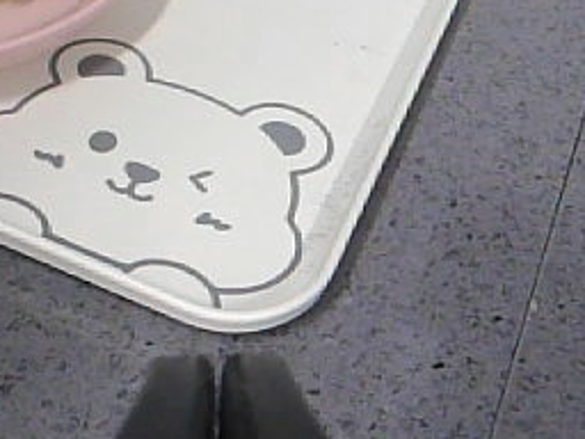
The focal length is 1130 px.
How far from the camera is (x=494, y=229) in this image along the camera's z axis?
385 mm

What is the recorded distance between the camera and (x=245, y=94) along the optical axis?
40.5cm

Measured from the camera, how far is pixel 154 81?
0.400m

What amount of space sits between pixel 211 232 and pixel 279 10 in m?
0.128

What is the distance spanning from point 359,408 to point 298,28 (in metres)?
0.174

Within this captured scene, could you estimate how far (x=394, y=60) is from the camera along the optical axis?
1.432 ft

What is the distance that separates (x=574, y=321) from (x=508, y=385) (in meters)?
0.038

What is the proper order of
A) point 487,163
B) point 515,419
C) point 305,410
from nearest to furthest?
1. point 305,410
2. point 515,419
3. point 487,163

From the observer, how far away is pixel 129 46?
411 millimetres

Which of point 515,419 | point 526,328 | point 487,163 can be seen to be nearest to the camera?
point 515,419

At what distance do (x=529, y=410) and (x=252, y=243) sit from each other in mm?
94

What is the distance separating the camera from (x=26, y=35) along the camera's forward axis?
0.372 meters

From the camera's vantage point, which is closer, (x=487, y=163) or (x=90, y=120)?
(x=90, y=120)

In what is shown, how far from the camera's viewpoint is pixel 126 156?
0.370m

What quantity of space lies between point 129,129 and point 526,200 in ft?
0.455

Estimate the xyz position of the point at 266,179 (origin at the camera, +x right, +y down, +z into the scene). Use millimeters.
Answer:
(-9, -13, 377)

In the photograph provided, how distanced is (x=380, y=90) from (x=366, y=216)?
6.5 centimetres

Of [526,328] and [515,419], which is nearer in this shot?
[515,419]

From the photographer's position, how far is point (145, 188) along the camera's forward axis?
36.2 cm

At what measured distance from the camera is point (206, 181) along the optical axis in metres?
0.370

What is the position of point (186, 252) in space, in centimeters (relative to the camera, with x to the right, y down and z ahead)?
(-3.2, 1.0, 34.7)

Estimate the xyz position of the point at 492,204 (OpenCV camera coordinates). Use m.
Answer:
(0.068, -0.005, 0.394)
